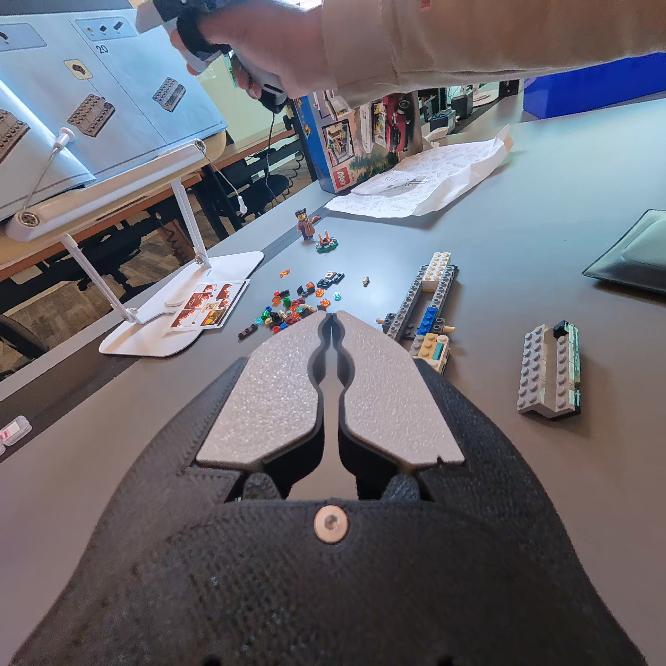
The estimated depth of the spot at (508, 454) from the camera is 6.6 centimetres.
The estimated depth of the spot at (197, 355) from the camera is 30.3 centimetres.
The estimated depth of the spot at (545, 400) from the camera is 15.4 centimetres.
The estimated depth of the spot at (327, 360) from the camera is 24.0 centimetres.
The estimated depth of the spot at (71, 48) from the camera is 26.1 centimetres.
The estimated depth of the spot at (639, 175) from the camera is 30.8 centimetres.
